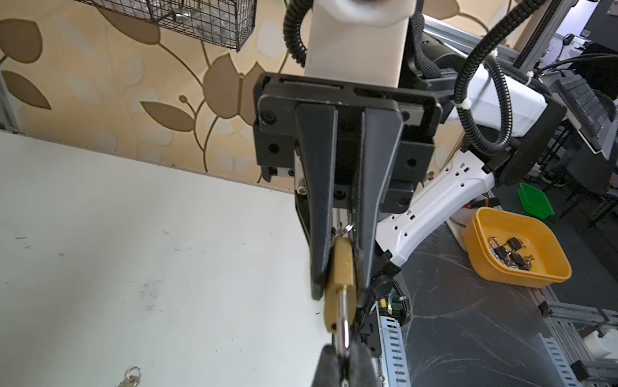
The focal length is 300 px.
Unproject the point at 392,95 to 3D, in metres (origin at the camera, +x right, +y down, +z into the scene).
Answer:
(0.046, -0.049, 0.156)

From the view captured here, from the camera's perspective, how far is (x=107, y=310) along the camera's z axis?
1.555 feet

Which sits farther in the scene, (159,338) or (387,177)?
(159,338)

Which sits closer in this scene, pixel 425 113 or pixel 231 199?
pixel 425 113

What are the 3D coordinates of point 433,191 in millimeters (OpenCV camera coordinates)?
(193, -2, 440)

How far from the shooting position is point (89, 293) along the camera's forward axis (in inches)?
19.12

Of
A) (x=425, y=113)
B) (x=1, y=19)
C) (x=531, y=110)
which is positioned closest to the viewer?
(x=425, y=113)

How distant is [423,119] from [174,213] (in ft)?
1.860

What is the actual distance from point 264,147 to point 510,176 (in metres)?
0.381

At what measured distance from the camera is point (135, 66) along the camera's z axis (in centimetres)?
65.9

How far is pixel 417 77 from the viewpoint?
0.226 meters

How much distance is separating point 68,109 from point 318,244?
0.825 meters

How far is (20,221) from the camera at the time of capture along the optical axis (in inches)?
21.60

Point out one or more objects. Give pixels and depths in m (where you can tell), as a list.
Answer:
- yellow bin (518,249): 0.713 m
- small metal ring (348,229)

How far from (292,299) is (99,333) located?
271mm

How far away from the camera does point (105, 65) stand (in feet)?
2.173

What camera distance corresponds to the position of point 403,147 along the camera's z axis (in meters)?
0.162

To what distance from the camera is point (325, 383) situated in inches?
3.00
